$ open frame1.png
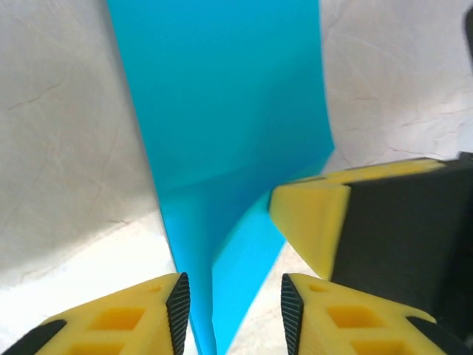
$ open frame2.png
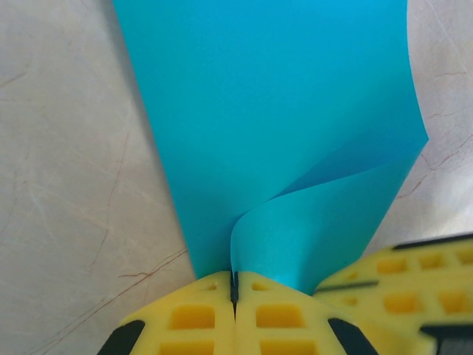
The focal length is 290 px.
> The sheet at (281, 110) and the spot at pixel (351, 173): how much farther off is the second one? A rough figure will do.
~2 centimetres
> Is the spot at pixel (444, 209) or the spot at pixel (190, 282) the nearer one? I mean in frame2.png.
the spot at pixel (190, 282)
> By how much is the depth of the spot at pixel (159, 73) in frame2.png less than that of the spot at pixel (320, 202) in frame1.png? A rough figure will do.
3 centimetres
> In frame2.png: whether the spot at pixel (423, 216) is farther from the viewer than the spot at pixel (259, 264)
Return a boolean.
true
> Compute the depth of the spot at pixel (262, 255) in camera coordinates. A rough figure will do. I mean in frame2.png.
~9 centimetres
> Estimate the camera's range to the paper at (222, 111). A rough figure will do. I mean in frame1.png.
~12 centimetres
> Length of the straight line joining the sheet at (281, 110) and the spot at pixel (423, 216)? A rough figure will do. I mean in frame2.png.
~11 centimetres
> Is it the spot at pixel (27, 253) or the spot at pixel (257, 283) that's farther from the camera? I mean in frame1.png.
the spot at pixel (257, 283)
